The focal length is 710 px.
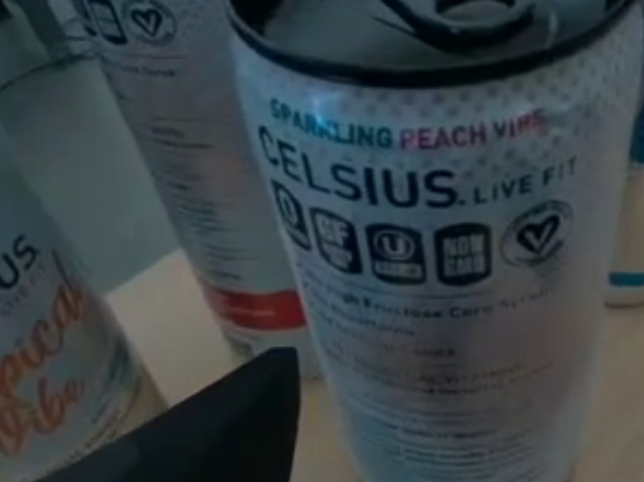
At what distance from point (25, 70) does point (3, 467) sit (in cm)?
255.9

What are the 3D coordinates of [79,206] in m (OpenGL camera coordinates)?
(-0.617, 0.089, -1.959)

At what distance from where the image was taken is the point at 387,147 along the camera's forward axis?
82 mm

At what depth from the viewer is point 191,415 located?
8.2cm

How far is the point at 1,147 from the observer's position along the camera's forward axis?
15.2 cm

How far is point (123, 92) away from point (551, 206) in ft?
0.348

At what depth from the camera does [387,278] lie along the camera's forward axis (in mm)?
100

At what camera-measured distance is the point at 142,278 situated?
0.949 feet

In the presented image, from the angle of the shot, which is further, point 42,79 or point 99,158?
point 42,79

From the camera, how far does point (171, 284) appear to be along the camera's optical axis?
28.3 cm

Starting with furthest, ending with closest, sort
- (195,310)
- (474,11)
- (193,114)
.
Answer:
1. (195,310)
2. (193,114)
3. (474,11)

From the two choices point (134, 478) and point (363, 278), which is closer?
point (134, 478)

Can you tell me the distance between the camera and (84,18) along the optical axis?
15.3 centimetres

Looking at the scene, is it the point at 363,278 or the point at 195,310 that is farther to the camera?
the point at 195,310

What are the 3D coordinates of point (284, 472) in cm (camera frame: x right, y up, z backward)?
(-0.5, -3.1, -9.6)

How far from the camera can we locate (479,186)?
0.084 meters

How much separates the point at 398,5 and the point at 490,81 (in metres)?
0.021

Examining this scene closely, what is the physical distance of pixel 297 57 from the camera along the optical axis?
0.082 metres

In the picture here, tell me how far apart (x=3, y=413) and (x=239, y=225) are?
66mm

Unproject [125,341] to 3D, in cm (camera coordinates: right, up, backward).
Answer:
(-5.1, -2.7, -19.8)

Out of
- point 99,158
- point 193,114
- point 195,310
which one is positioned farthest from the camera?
point 99,158

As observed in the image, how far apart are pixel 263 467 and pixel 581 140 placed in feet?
0.187

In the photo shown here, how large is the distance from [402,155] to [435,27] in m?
0.017
